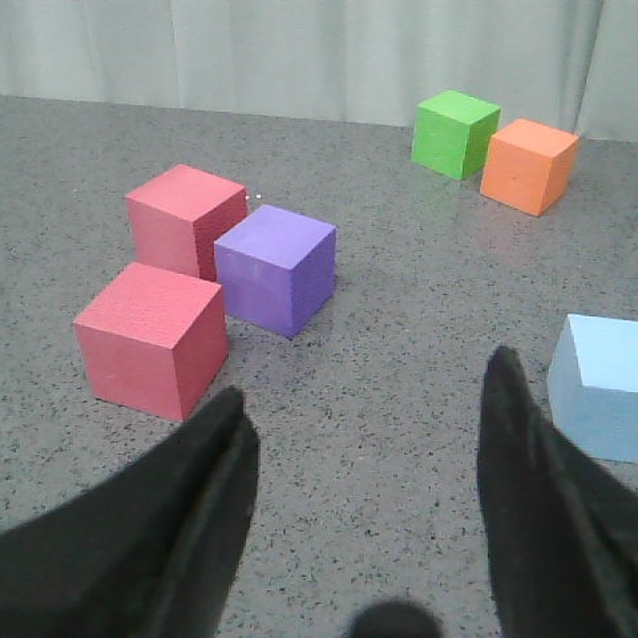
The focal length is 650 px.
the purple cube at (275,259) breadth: 9 centimetres
